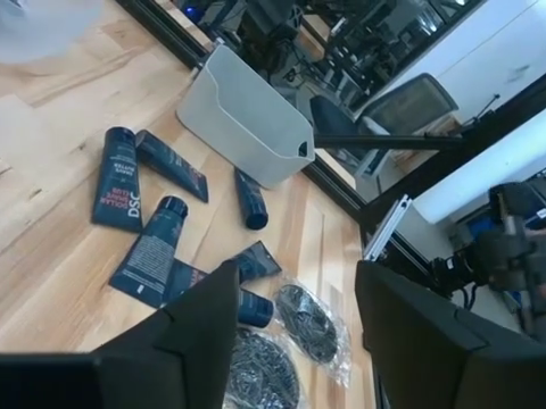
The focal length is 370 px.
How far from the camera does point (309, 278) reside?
19.25 inches

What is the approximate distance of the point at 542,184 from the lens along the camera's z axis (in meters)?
3.929

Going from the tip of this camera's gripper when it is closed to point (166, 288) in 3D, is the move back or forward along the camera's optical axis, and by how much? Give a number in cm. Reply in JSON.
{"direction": "forward", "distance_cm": 20.3}

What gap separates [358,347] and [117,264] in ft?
1.056

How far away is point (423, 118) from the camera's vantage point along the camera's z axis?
2.358m

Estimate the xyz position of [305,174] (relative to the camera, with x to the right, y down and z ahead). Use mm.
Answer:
(60, -56, 691)

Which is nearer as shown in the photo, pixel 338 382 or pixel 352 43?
pixel 338 382

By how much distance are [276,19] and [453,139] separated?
34.2cm

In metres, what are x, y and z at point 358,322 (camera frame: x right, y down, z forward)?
(0.118, 0.163, 0.508)

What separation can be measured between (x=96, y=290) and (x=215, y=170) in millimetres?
245

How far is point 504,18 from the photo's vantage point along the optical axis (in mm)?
3379

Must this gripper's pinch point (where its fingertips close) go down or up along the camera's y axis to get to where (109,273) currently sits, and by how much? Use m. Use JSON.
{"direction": "down", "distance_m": 0.034}

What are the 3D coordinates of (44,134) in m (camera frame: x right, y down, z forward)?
(-0.204, -0.063, 0.326)

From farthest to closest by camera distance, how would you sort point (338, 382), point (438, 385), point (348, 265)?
point (348, 265) → point (338, 382) → point (438, 385)

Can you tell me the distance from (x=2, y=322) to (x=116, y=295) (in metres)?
0.076

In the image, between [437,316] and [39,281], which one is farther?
[39,281]

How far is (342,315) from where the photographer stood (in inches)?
19.33

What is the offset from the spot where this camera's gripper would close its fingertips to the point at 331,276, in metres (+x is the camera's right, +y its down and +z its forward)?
(0.075, 0.084, 0.423)

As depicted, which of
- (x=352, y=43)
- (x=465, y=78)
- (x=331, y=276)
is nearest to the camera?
(x=331, y=276)

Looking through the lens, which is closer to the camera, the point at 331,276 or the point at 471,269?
the point at 331,276

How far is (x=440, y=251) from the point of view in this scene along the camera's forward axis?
3960mm

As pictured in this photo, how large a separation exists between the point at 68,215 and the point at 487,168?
4226 millimetres

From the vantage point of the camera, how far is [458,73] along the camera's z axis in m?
3.649

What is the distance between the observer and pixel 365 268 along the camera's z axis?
0.330 ft

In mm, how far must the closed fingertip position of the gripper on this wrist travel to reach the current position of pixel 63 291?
218

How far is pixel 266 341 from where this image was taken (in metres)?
0.354

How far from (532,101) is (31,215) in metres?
0.664
